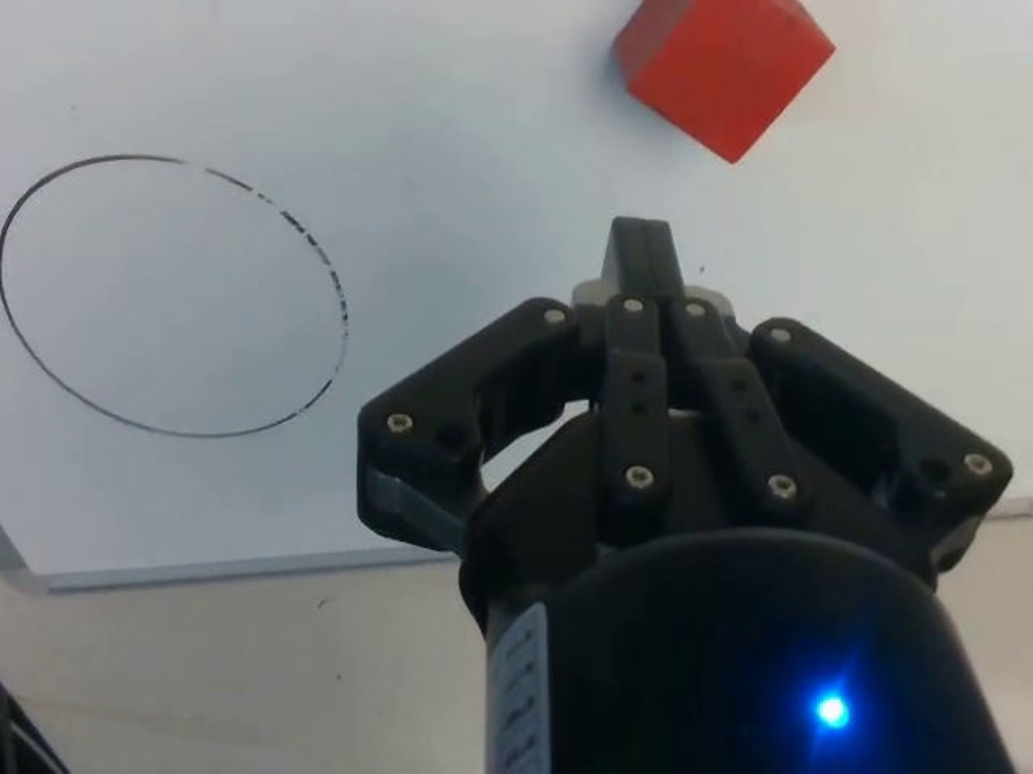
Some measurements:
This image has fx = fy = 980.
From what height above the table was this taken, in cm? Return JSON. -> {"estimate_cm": 35.8}
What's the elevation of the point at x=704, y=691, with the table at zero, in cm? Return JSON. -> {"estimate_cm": 30.2}
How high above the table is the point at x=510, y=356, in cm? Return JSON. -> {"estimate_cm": 22.4}
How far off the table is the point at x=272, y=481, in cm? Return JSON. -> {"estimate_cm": 0.0}
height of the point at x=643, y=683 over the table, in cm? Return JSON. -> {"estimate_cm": 30.0}
